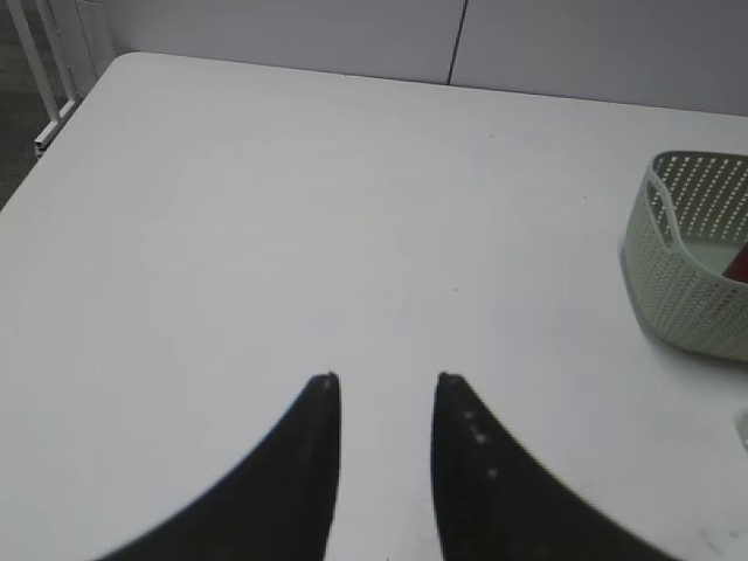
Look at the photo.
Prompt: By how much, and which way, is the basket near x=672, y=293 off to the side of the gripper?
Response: right: 185 mm

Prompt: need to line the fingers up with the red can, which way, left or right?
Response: right

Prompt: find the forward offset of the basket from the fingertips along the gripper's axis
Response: approx. 237 mm

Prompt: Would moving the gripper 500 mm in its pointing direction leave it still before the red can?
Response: no

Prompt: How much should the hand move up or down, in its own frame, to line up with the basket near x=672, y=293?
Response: down: 75 mm

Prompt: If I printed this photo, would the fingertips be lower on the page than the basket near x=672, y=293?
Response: yes

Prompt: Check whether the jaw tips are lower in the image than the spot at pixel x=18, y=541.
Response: no

